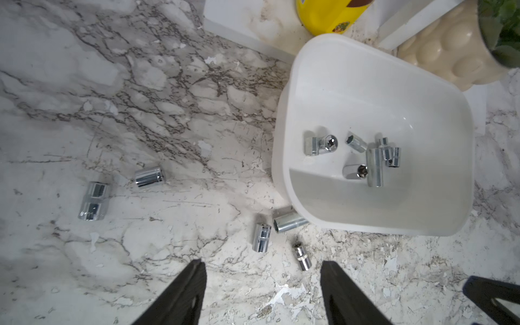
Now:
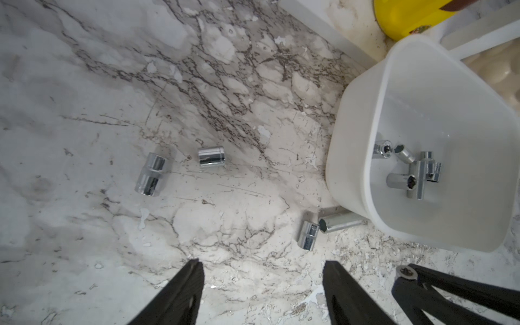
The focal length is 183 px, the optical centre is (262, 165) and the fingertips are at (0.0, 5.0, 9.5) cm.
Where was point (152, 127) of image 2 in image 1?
[93, 159]
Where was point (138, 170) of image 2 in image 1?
[82, 198]
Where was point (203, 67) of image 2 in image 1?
[137, 97]
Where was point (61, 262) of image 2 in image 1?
[19, 291]
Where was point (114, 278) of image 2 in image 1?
[70, 300]
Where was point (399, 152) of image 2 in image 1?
[350, 143]
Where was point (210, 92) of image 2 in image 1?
[146, 118]
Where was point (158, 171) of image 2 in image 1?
[99, 197]
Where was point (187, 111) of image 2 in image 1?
[126, 139]
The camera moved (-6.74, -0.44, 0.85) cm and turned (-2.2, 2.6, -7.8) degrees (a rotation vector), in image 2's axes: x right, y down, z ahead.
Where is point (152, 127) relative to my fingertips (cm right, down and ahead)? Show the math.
Match in image 1: (93, 159)
Lens distortion: small
Without the rotation = (93, 159) rotated by (2.2, -2.6, 7.8) degrees = (79, 127)
Parallax in x = 79 - 152 = -73 px
Pixels from centre = 79 - 262 = -183 px
Depth = (focal length * move right - pixels from centre * move ahead) / parallax = (183 * (-6.74) - (-183) * 0.85) / (-73) = (-1233.42 - (-155.55)) / (-73) = -1077.87 / (-73) = 14.8 cm
Right of the camera: about -9.0 cm
Down from the camera: about -2.8 cm
From the fingertips = (right, down, depth) - fingertips = (-9.0, -2.8, 14.8) - (0.0, 5.0, 9.5) = (-9.0, -7.8, 5.3) cm
Is that point where the fingertips would close? no
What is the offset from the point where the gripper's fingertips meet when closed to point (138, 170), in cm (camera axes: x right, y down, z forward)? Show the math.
Match in image 1: (82, 198)
Lens distortion: small
Without the rotation = (82, 198) rotated by (2.2, -2.6, 7.8) degrees = (63, 166)
Parallax in x = 63 - 138 = -75 px
Pixels from centre = 63 - 262 = -199 px
Depth = (focal length * move right - pixels from centre * move ahead) / parallax = (183 * (-6.74) - (-199) * 0.85) / (-75) = (-1233.42 - (-169.15)) / (-75) = -1064.27 / (-75) = 14.2 cm
Right of the camera = (x - centre x) * depth / focal length = (138 - 262) * 14.2 / 183 = -9.6 cm
Down from the camera = (y - centre y) * depth / focal length = (170 - 165) * 14.2 / 183 = 0.4 cm
From the fingertips = (right, down, depth) - fingertips = (-9.6, 0.4, 14.2) - (0.0, 5.0, 9.5) = (-9.6, -4.6, 4.7) cm
Is that point where the fingertips would close? no
